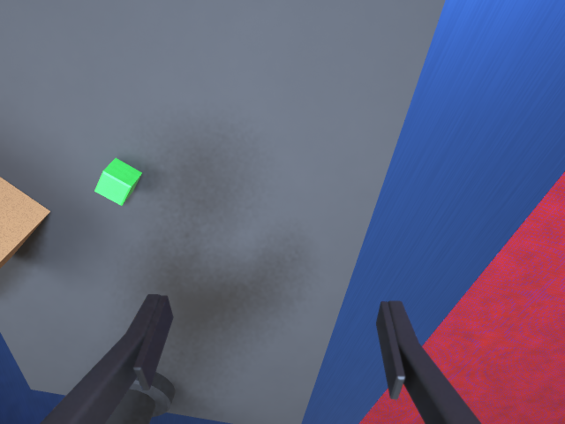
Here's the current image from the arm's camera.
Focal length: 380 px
Given the point at column 178, row 163 and the point at column 274, row 330, return the one closer to the camera.

point at column 178, row 163

I'm wondering how far the cube at column 117, row 181 is from the point at column 274, row 330. Give it in cm. Leave out the unit.

21.7

Which is nearer in depth, the point at column 433, row 250 or the point at column 374, row 420?

point at column 433, row 250

Out of the point at column 546, row 389 and the cube at column 117, row 181, which is closer in?

cube at column 117, row 181

Depth estimate for the point at column 525, row 12, please. Give it in cm. Leave out the unit.

20.5

What's the straight distance from the point at column 374, row 420 over to the point at column 315, row 38 (cm)? Leave out the unit.

186.5

